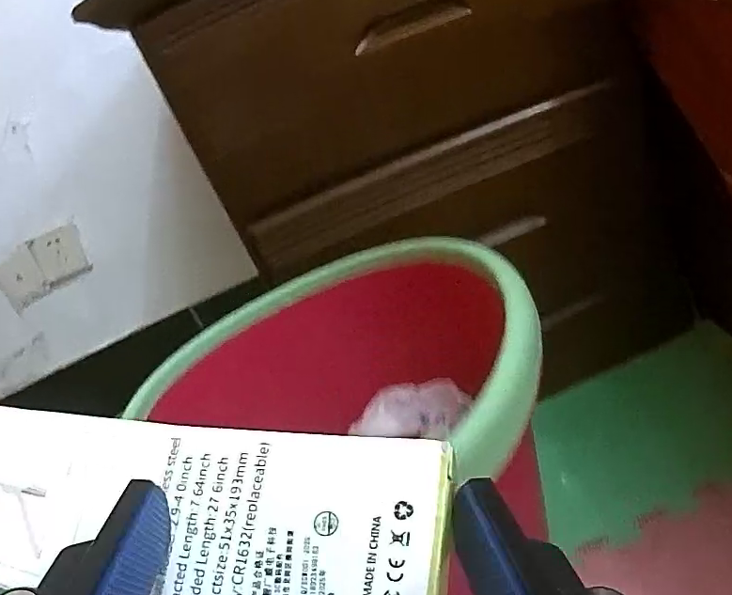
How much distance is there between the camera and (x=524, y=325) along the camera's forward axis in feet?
0.90

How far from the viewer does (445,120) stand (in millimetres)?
456

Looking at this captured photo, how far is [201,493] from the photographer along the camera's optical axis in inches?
5.24

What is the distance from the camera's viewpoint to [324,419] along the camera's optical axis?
453mm

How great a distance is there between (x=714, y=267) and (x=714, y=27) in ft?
0.85

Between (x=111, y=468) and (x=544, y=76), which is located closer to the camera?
(x=111, y=468)

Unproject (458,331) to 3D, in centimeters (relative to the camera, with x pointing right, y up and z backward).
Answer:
(6.3, -2.2, -39.1)

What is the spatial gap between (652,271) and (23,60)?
2.824 ft

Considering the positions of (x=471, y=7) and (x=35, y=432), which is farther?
(x=471, y=7)

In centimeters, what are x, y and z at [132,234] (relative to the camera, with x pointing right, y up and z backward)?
(-35.0, 9.9, -82.5)

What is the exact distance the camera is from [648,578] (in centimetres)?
37.0

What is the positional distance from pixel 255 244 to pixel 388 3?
227 millimetres

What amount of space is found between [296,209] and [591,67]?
0.29 m

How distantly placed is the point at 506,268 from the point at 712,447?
305mm

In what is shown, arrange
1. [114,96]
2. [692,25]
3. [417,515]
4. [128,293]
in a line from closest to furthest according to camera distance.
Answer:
1. [417,515]
2. [692,25]
3. [114,96]
4. [128,293]

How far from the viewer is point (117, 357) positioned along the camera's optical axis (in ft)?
2.97

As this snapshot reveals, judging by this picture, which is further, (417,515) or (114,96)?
(114,96)

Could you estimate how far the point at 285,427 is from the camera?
0.44 meters

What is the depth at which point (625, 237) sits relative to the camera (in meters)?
0.52

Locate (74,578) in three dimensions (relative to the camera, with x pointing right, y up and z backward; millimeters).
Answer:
(-49, -48, -81)

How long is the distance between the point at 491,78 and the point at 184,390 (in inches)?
13.39

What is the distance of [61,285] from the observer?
0.84m

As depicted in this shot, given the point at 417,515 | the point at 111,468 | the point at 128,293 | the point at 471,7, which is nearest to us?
the point at 417,515
